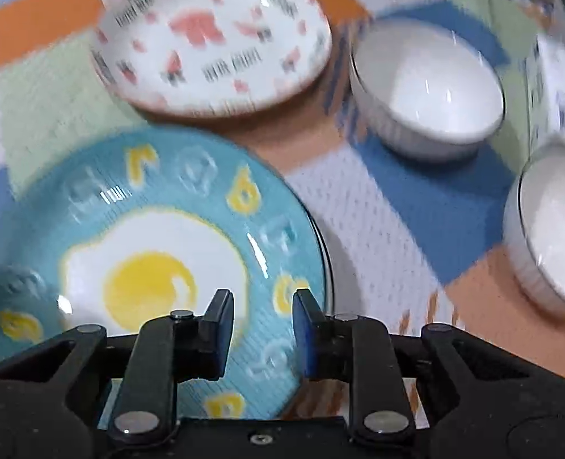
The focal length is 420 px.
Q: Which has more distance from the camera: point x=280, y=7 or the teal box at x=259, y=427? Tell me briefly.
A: I don't see any teal box in this image.
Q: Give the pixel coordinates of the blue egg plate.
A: x=153, y=260
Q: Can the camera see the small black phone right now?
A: no
